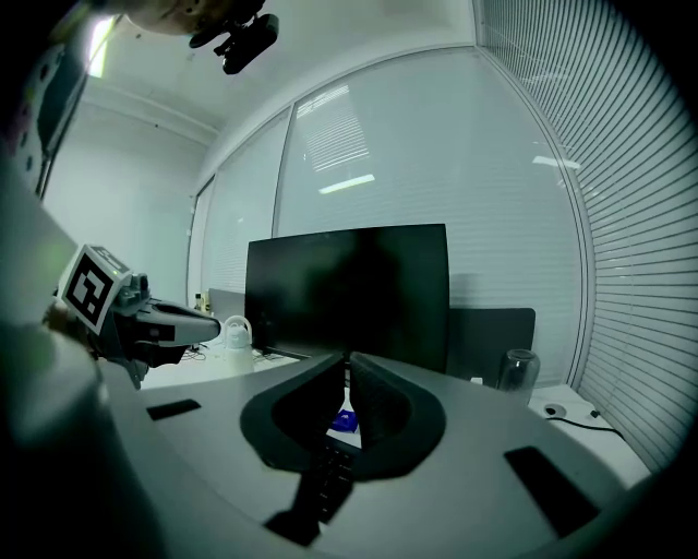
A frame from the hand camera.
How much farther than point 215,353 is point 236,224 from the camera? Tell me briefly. Behind point 215,353, at a greater camera distance, sits point 236,224, by 19.5 inches.
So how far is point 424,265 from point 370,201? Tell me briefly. Point 370,201 lies at a distance from point 424,265 of about 13.5 inches.
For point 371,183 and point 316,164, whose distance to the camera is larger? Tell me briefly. Between point 371,183 and point 316,164, the more distant from the lens is point 316,164.
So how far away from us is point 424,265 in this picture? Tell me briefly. Point 424,265 appears at a camera distance of 14.3 inches.
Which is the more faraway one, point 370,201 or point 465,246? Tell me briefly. Seen from the camera, of point 370,201 and point 465,246 the further one is point 370,201.
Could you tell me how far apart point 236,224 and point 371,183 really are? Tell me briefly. Measured point to point, point 236,224 and point 371,183 are 41.3 inches apart.
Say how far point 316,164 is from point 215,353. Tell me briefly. Measured point to point, point 316,164 and point 215,353 are 39.3 inches apart.
